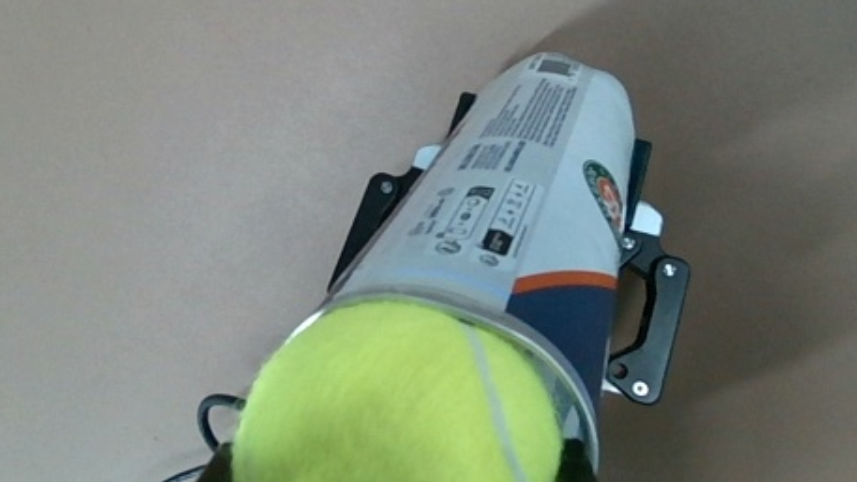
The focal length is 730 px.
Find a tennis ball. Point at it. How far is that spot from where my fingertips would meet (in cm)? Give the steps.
Where the fingertips would meet: pixel (400, 469), depth ≈ 16.4 cm
Tennis ball: pixel (396, 451), depth ≈ 12.2 cm
Ahead = object depth - fingertip depth = 12.2 - 16.4 = -4.2 cm
Right of the fingertips ≈ 0.2 cm
Down from the fingertips ≈ -1.8 cm
Total distance = sqrt(ahead^2 + right^2 + down^2) = sqrt((-4.2)^2 + 0.2^2 + (-1.8)^2) = 4.6 cm
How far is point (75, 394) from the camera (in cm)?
51.6
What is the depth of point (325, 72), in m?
0.36
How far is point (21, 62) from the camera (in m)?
0.41
